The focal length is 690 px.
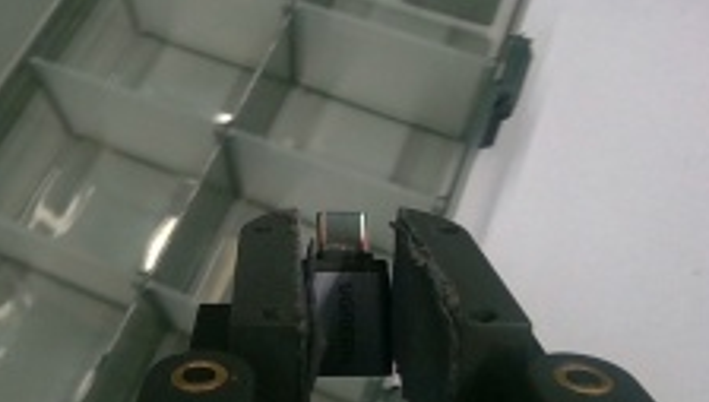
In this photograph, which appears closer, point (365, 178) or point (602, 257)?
point (365, 178)

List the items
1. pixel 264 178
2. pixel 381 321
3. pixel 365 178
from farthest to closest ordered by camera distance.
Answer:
pixel 264 178, pixel 365 178, pixel 381 321

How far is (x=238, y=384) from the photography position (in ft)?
0.215

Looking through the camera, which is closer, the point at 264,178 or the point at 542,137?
the point at 264,178

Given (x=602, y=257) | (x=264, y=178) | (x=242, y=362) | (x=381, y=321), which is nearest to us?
(x=242, y=362)

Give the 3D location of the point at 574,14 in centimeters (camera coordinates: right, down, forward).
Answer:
(8.3, -7.1, 27.3)

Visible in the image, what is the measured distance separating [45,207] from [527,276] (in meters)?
0.158

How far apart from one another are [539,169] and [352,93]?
69mm

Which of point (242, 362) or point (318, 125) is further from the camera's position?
point (318, 125)

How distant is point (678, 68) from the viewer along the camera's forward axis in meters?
0.265

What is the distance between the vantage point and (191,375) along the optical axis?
0.068 m

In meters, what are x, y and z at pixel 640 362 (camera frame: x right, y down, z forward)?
(0.086, 0.049, 0.215)

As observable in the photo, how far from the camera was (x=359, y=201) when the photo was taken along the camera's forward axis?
0.644ft

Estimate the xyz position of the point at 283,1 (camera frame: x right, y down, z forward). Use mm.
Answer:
(-22, -61, 212)

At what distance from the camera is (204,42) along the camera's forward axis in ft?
0.799

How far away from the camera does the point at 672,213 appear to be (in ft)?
0.782

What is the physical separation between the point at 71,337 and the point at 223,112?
3.60 inches

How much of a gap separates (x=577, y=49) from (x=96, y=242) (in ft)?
0.610

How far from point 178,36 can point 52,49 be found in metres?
0.051

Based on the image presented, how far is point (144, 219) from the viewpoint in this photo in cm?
21.9

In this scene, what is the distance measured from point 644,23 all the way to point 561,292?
11.7 cm

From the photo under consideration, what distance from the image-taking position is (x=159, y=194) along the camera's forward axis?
0.733 feet

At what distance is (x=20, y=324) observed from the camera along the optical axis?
0.201 meters
